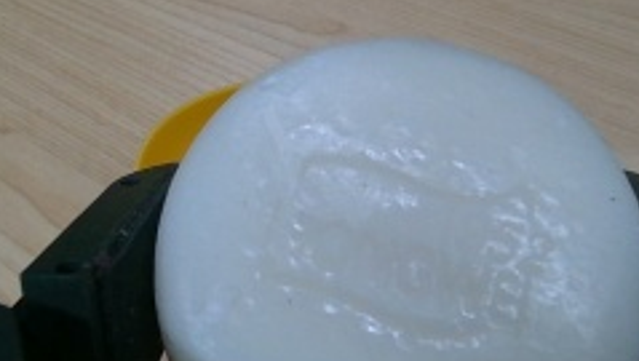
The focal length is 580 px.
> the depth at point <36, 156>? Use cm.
20.7
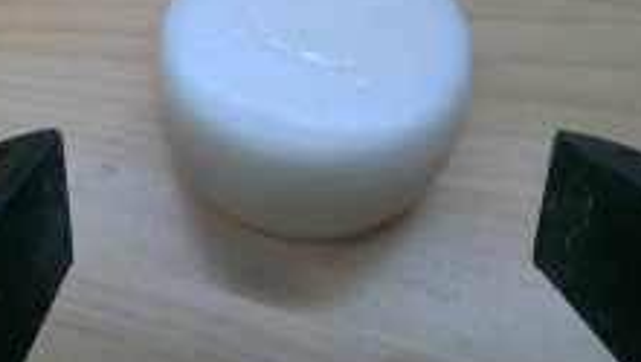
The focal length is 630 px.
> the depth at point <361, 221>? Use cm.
12.8
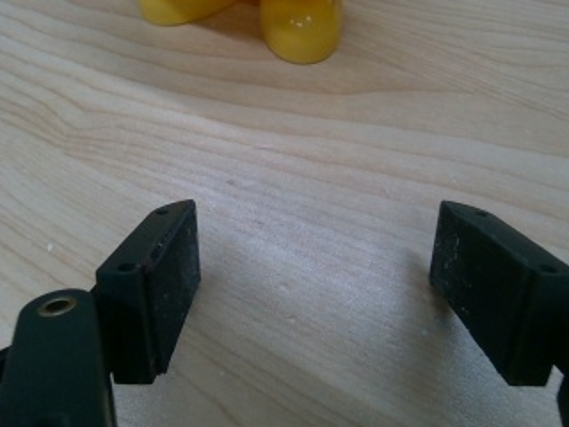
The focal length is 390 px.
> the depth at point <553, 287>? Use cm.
6.2
